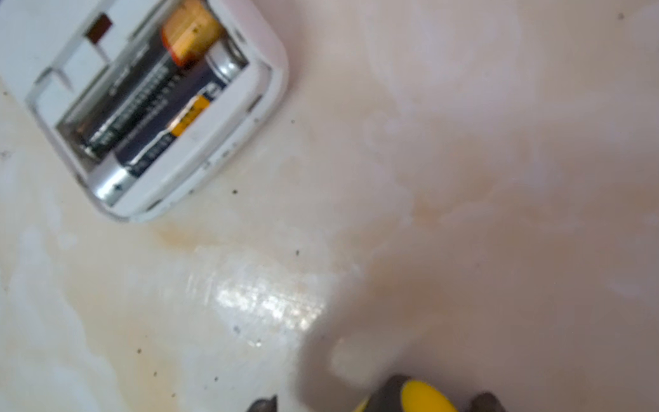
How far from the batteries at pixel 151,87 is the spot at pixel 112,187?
Around 2.3 cm
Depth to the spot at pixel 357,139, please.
Around 9.5 cm
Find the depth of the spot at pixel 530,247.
Around 8.7 cm
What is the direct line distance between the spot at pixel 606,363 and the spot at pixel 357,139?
Around 6.9 cm
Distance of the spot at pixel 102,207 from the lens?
Around 10.1 cm
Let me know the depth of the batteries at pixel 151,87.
Around 9.2 cm
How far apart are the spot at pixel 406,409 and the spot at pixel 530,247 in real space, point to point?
Around 4.0 cm
